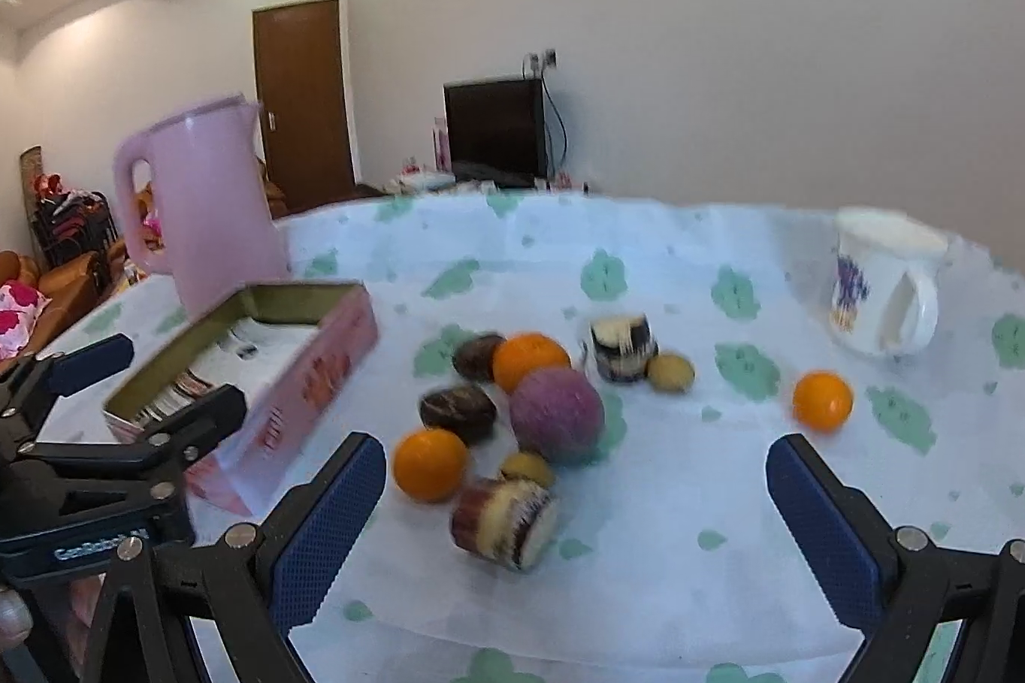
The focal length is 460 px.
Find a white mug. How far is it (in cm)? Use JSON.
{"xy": [881, 283], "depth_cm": 28.1}
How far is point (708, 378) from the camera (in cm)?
29.8
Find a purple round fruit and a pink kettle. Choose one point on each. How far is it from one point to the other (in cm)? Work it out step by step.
Purple round fruit: pixel (555, 415), depth ~ 21.5 cm
Pink kettle: pixel (210, 208), depth ~ 34.6 cm
Difference across the image ~ 38.4 cm
Depth difference = 34.6 - 21.5 = 13.1 cm
Total distance = sqrt(difference across the image**2 + depth difference**2) = sqrt(38.4**2 + 13.1**2) = 40.6 cm
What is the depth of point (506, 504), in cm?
17.2
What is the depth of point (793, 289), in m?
0.395
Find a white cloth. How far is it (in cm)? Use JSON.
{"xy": [644, 576], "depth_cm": 17.3}
